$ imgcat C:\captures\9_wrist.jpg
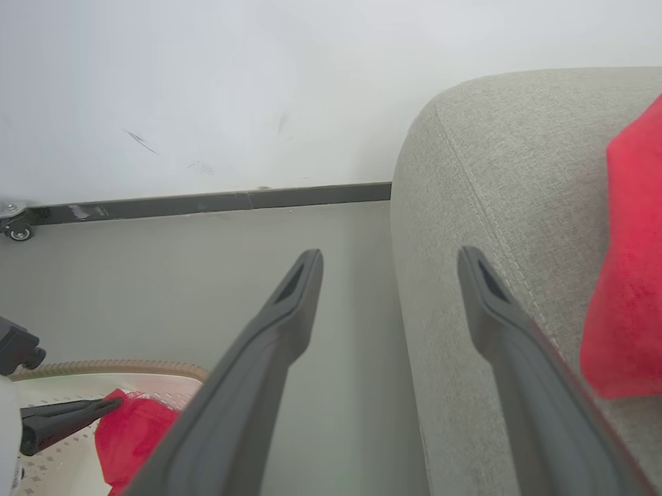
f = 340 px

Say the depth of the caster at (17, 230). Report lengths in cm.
About 80.4cm.

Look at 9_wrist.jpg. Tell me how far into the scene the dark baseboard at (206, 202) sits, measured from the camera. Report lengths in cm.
Roughly 80.8cm from the viewpoint.

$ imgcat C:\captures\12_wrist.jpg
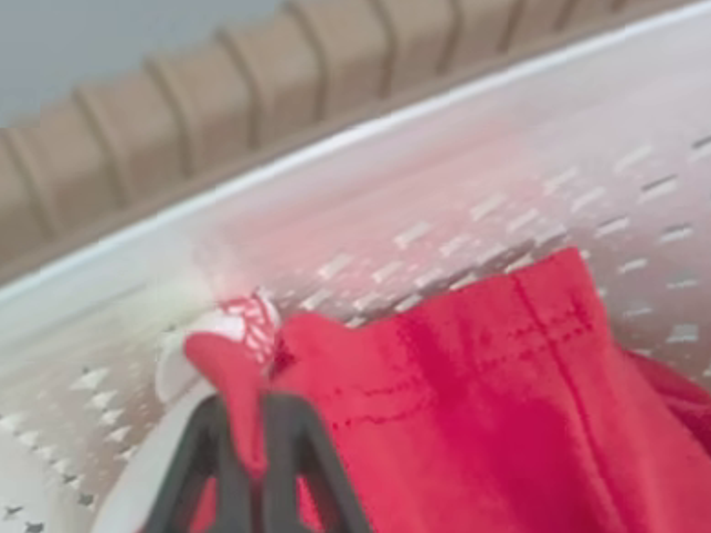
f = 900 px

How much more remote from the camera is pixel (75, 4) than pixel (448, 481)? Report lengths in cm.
My estimate is 14.6cm.

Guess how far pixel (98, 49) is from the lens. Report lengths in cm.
28.8cm, roughly.

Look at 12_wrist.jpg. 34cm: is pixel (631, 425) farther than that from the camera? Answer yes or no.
no

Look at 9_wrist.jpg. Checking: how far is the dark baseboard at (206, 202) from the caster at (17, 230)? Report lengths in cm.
The distance is about 41.1cm.

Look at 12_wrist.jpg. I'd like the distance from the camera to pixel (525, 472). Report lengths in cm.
I'd estimate 14.3cm.

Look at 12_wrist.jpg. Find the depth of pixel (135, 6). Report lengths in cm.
It's roughly 29.4cm from the lens.

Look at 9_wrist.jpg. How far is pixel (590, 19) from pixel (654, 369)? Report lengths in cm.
About 66.8cm, straight-line.

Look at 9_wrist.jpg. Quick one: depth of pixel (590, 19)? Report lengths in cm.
52.2cm, roughly.

